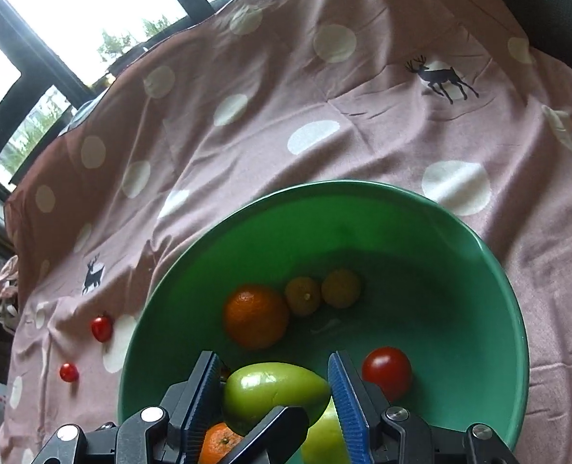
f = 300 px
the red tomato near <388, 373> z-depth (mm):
133
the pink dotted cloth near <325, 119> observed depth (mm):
353
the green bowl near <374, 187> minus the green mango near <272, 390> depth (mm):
49
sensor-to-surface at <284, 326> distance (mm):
184
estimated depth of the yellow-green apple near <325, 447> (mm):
113
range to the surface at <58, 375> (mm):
284
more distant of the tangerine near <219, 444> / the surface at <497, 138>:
surface at <497, 138>
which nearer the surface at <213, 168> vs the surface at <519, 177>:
surface at <519, 177>
